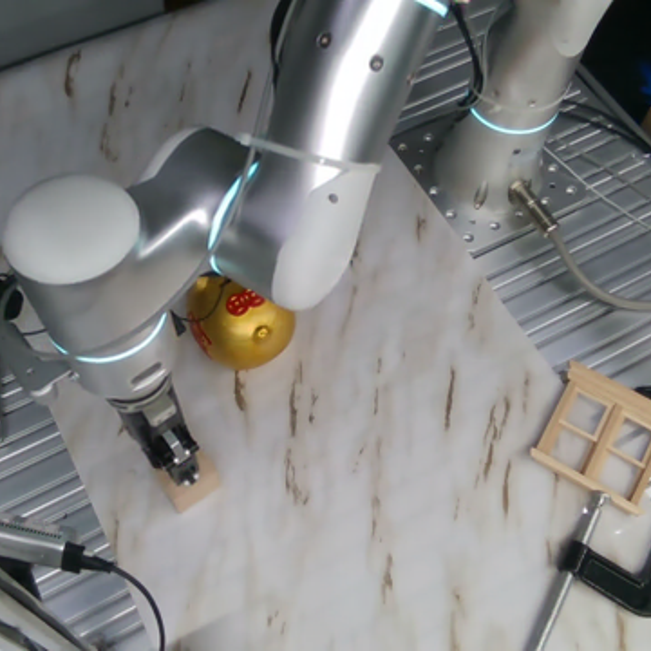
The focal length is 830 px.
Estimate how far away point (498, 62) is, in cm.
100.2
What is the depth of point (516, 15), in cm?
94.7
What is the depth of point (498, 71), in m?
1.010
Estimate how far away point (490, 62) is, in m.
1.013
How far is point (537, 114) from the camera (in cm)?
105.0
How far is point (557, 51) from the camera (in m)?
0.954
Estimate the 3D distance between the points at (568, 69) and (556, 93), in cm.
3.6
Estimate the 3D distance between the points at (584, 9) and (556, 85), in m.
0.133
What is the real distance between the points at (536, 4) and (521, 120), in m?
0.176
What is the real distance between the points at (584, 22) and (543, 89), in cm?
10.8
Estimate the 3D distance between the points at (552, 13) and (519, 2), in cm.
4.3
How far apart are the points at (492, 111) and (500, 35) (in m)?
0.102
